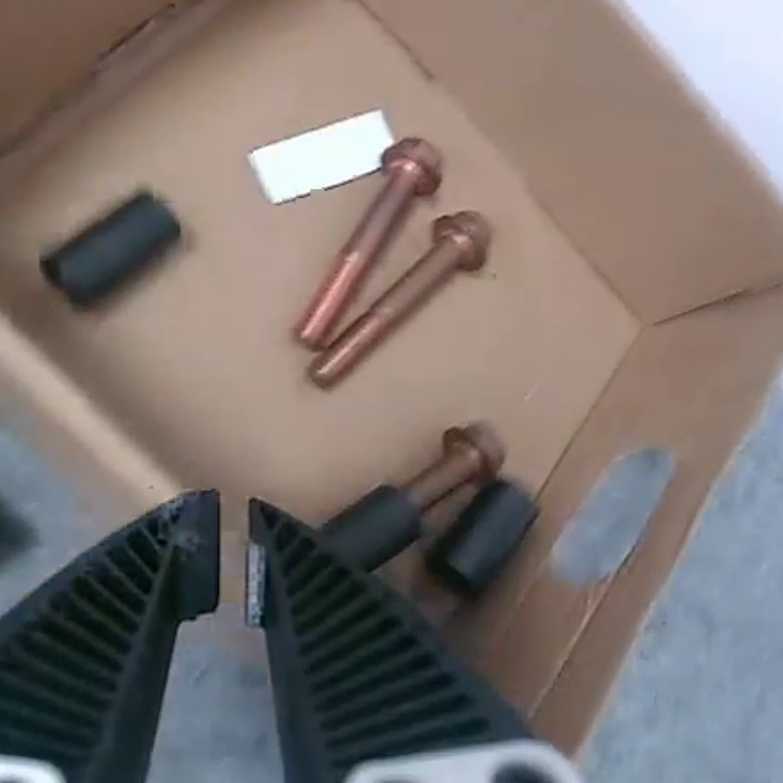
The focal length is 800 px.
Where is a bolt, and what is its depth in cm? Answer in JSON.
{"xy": [412, 161], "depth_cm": 24.3}
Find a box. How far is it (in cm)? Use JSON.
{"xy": [630, 321], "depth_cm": 28.5}
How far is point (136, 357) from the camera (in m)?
0.217
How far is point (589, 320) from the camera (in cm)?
27.9
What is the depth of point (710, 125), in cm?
22.2
